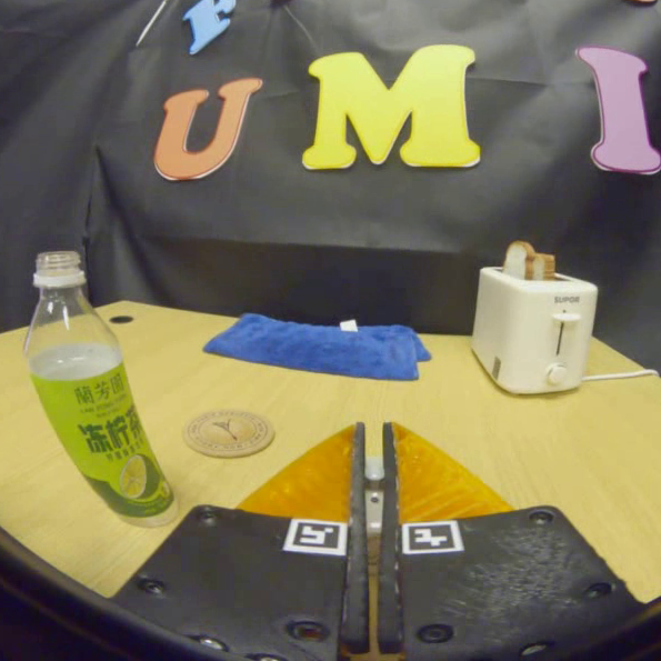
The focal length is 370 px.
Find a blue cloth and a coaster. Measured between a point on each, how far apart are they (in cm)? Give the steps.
Blue cloth: pixel (379, 351), depth ≈ 57.4 cm
Coaster: pixel (226, 434), depth ≈ 31.2 cm
Offset in the image plane ≈ 16.3 cm
Depth offset = 57.4 - 31.2 = 26.2 cm
Total distance = √(offset in the image plane² + depth offset²) = √(16.3² + 26.2²) = 30.9 cm
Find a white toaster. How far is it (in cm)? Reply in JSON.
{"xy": [532, 331], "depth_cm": 42.7}
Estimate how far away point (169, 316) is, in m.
0.763
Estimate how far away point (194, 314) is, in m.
0.788
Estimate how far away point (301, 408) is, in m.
0.395
